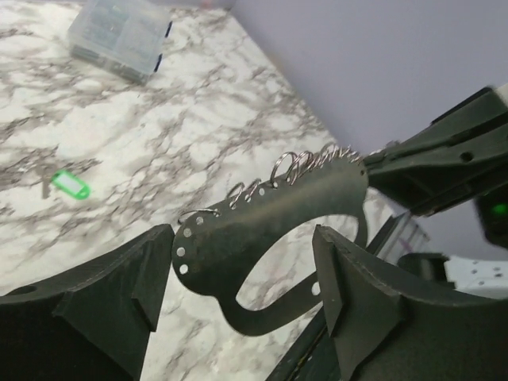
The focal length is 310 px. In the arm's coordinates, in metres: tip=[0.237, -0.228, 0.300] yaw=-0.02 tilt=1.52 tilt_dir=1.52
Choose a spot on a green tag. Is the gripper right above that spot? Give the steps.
Green tag: at (66, 182)
Spot straight below the gripper: (230, 245)
Error right in the image ≈ -0.122 m
Error up in the image ≈ 0.176 m
Image right, in the arm's axes = (cos(yaw), sin(yaw)) = (cos(-0.02), sin(-0.02)) = (1.000, -0.020)
Image up, in the arm's axes = (-sin(yaw), cos(yaw)) = (0.020, 1.000)
Move = error right × image right + error up × image up = -0.122 × (1.000, -0.020) + 0.176 × (0.020, 1.000) = (-0.118, 0.178) m
Target = tip + move = (0.237, -0.228) + (-0.118, 0.178) = (0.119, -0.050) m
Length of the move = √((-0.118)² + 0.178²) = 0.214 m
Lined up (within 0.02 m)? 0.214 ≥ 0.02, so no
